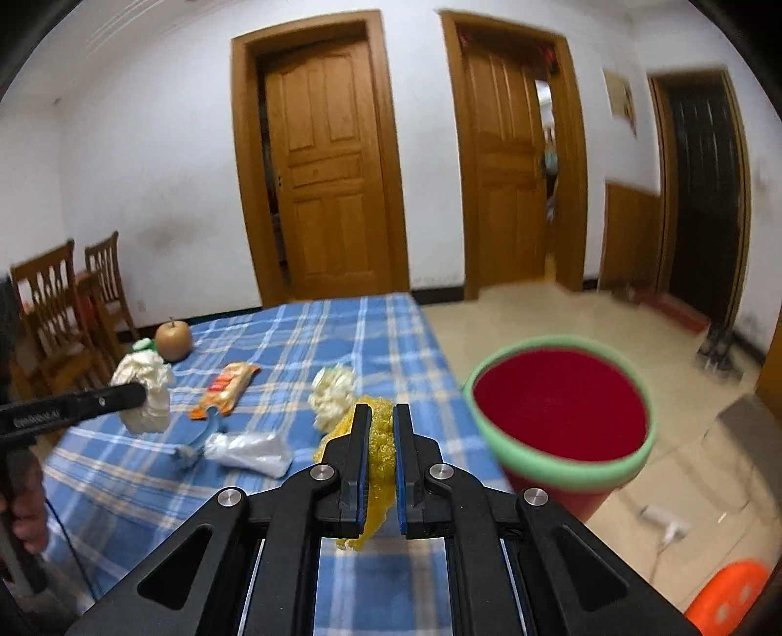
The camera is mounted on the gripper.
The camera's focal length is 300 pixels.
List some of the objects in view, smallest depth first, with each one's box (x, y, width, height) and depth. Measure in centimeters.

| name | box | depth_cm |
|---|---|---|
| clear plastic wrapper | [203, 432, 90, 46] | 21.2 |
| blue plastic object | [174, 406, 52, 64] | 21.7 |
| orange snack package | [189, 363, 72, 57] | 29.6 |
| red trash bin | [464, 336, 192, 185] | 38.8 |
| brown apple | [154, 319, 39, 44] | 38.9 |
| wooden door | [265, 41, 127, 258] | 162.3 |
| wooden door | [464, 45, 82, 241] | 165.5 |

